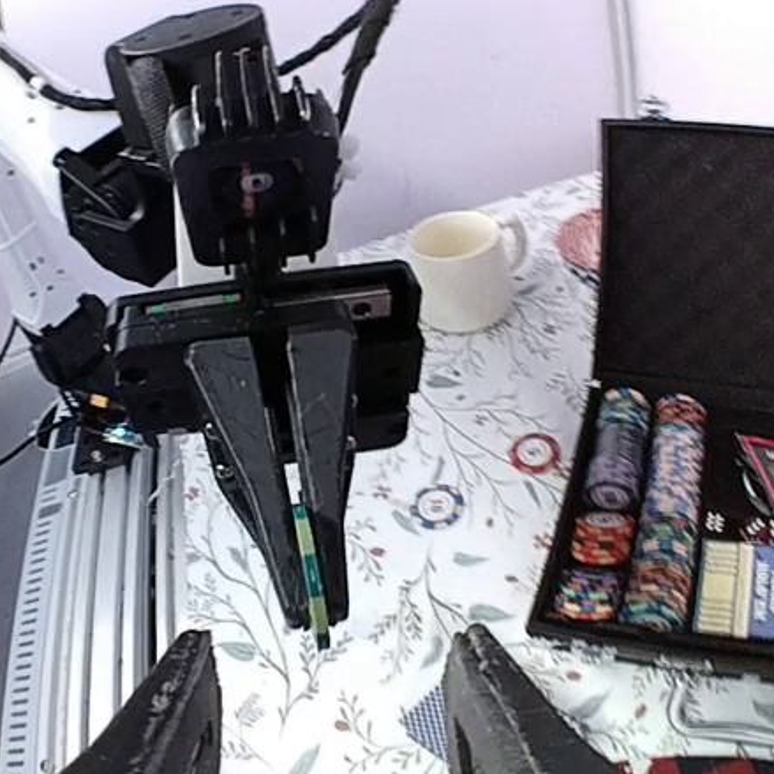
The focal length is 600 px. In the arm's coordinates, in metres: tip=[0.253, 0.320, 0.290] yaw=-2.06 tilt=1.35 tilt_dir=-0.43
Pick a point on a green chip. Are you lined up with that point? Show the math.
Green chip: at (318, 614)
Going straight down, the gripper lands: below the picture
Error right in the picture ≈ -0.011 m
Error up in the picture ≈ 0.023 m
Picture right, in the arm's axes = (cos(yaw), sin(yaw)) = (cos(-2.06), sin(-2.06)) = (-0.470, -0.883)
Picture up, in the arm's axes = (-sin(yaw), cos(yaw)) = (0.883, -0.470)
Move = error right · picture right + error up · picture up = -0.011 · (-0.470, -0.883) + 0.023 · (0.883, -0.470) = (0.025, -0.001) m
Goal = tip + move = (0.253, 0.320) + (0.025, -0.001) = (0.278, 0.319) m
Length of the move = √(0.025² + (-0.001)²) = 0.025 m
Lined up (within 0.02 m)? 0.025 ≥ 0.02, so no
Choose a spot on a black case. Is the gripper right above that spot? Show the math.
Black case: at (741, 293)
Going straight down, the gripper lands: below the picture
Error right in the picture ≈ 0.274 m
Error up in the picture ≈ 0.276 m
Picture right, in the arm's axes = (cos(yaw), sin(yaw)) = (cos(-2.06), sin(-2.06)) = (-0.470, -0.883)
Picture up, in the arm's axes = (-sin(yaw), cos(yaw)) = (0.883, -0.470)
Move = error right · picture right + error up · picture up = 0.274 · (-0.470, -0.883) + 0.276 · (0.883, -0.470) = (0.115, -0.372) m
Goal = tip + move = (0.253, 0.320) + (0.115, -0.372) = (0.368, -0.052) m
Length of the move = √(0.115² + (-0.372)²) = 0.389 m
Lined up (within 0.02 m)? 0.389 ≥ 0.02, so no
